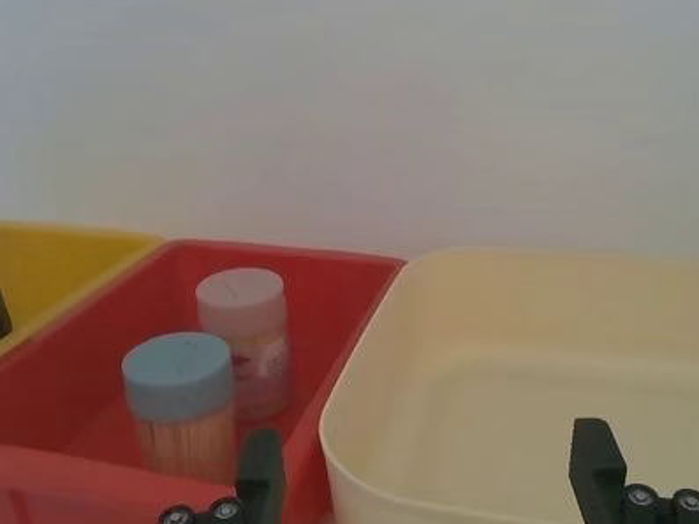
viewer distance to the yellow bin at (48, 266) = 52.3cm
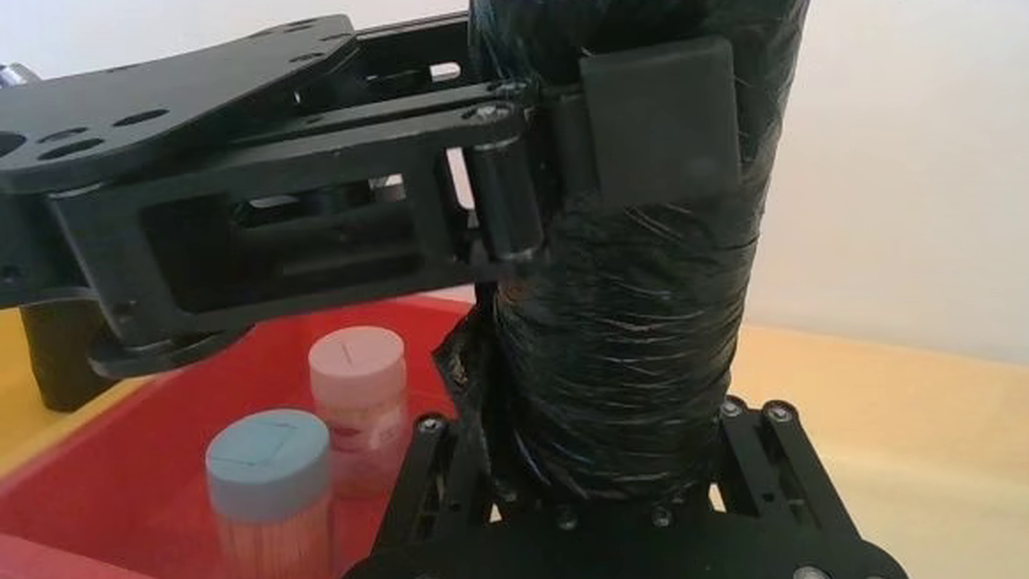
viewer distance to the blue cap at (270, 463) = 28.9cm
